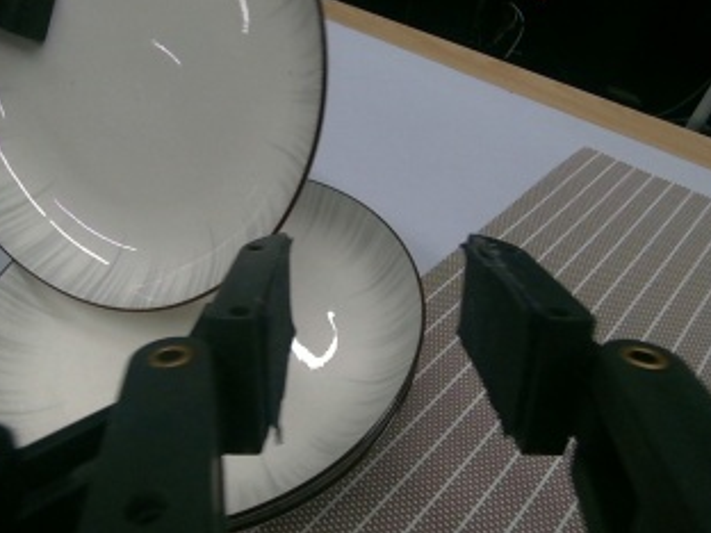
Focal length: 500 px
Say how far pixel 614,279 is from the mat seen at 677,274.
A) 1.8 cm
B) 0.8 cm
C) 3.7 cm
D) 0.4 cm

C

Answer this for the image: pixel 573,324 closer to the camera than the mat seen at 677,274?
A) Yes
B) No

A

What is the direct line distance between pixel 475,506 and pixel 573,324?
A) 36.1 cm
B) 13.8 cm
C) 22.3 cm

B

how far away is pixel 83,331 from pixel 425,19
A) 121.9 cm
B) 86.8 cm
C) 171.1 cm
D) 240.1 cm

C

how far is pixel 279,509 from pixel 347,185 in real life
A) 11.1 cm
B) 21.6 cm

B

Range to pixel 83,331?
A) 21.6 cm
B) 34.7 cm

A

